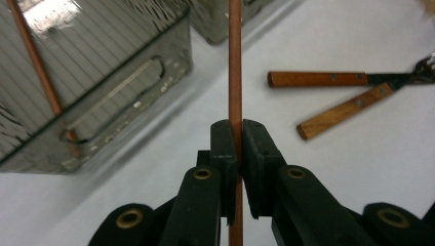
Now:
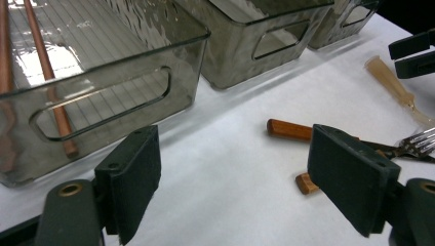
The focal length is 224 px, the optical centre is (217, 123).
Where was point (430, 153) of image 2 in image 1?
out of view
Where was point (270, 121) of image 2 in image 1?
[269, 74]
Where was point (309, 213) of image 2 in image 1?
[308, 156]
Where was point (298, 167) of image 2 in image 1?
[299, 114]
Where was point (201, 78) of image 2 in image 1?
[196, 35]
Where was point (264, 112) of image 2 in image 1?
[264, 60]
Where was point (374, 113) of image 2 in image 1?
[391, 33]
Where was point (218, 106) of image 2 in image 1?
[217, 63]
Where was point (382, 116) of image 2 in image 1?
[399, 35]
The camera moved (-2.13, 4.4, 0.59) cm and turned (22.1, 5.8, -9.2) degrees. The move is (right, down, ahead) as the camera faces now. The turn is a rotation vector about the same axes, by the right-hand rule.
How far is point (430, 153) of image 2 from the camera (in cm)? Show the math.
Match in image 1: out of view, so can't triangulate
Estimated depth ≈ 24.2 cm
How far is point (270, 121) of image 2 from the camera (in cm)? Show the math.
Match in image 1: (269, 74)
Lens distortion: small
Without the rotation = (269, 74) rotated by (-22.1, -5.8, 9.2) degrees = (245, 168)
Parallax in y = 168 − 121 = 47 px
Pixels from centre = 168 − 123 = 45 px
Depth = (focal length × move down − pixels from centre × move ahead) / parallax = (224 × 4.4 − 45 × 0.59) / 47 = (985.6 − 26.55) / 47 = 959.05 / 47 = 20.4 cm
